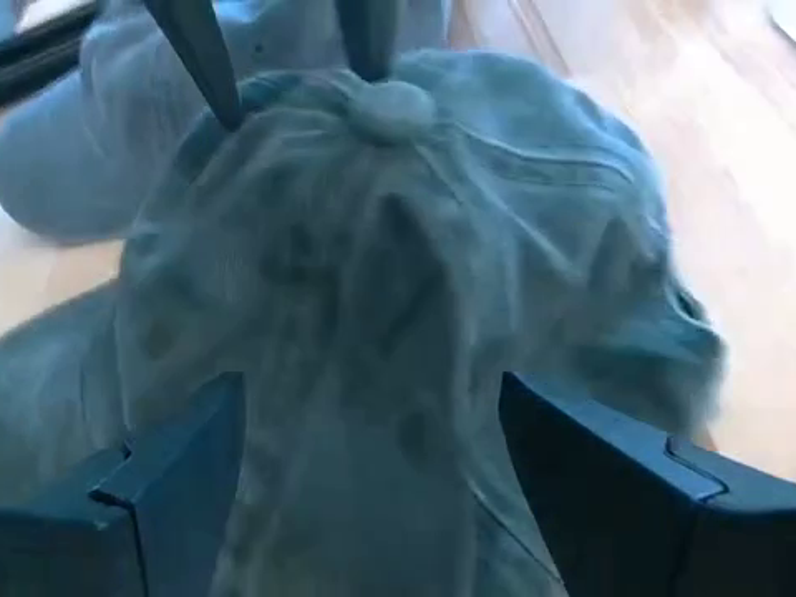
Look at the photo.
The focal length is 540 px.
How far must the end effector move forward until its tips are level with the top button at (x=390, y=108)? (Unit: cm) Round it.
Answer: 5
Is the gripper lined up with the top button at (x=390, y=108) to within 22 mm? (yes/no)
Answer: no
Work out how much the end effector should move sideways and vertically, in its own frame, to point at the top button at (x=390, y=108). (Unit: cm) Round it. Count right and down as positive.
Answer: (1, -5)
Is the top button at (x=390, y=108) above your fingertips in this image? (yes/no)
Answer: yes
